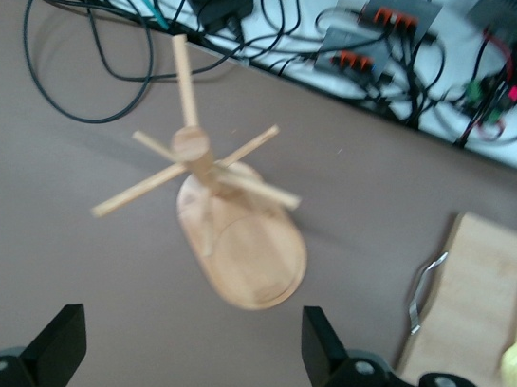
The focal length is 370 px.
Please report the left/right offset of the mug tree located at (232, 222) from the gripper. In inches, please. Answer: 1.3 in to the right.
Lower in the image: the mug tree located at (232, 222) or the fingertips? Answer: The fingertips.
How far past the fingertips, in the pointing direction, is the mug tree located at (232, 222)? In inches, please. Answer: Around 13.9 in.
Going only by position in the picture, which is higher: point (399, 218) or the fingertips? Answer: Point (399, 218).
